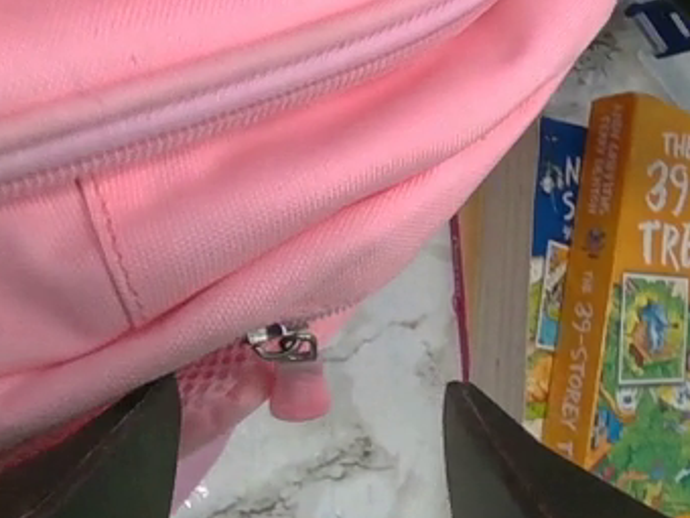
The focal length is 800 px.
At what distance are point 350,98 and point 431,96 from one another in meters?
0.014

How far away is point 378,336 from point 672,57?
0.559ft

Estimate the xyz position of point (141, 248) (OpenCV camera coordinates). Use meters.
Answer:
(-0.033, -0.002, 0.128)

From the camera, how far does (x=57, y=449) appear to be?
0.341ft

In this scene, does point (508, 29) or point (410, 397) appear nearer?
point (508, 29)

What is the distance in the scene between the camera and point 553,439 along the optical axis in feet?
0.898

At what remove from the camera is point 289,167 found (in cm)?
13.4

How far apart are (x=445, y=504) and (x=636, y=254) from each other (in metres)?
0.115

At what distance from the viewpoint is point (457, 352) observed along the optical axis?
30.0 cm

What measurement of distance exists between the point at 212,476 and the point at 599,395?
0.130 m

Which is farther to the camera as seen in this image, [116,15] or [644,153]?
[644,153]

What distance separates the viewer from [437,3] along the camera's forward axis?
13.6 centimetres

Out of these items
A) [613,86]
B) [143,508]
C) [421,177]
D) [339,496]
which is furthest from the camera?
[613,86]

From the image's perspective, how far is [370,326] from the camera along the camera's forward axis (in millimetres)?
278

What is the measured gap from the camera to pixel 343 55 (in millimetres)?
134

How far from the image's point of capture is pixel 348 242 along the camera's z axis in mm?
136

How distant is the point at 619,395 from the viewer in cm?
27.0

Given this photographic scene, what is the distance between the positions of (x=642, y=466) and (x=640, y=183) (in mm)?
99

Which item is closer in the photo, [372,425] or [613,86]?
[372,425]

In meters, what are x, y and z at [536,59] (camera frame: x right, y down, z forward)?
(0.035, -0.036, 0.145)

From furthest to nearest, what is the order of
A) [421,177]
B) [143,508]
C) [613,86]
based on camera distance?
[613,86], [421,177], [143,508]

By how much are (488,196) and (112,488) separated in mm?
211

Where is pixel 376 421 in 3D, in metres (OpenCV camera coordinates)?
(0.011, 0.057, 0.279)
